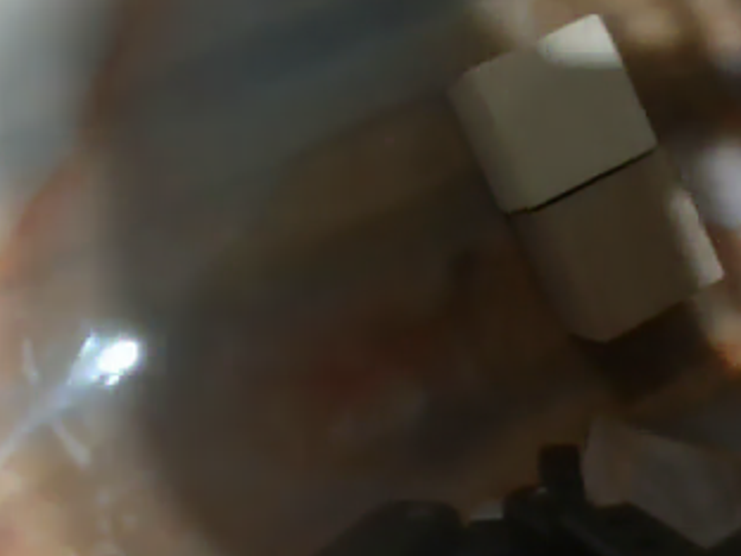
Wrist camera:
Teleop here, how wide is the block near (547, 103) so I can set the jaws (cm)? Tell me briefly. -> To fit around the block near (547, 103), the fingers should spread 3.6 cm.
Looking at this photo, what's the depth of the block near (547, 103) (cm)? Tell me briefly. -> The camera sees the block near (547, 103) at a depth of 21.2 cm.
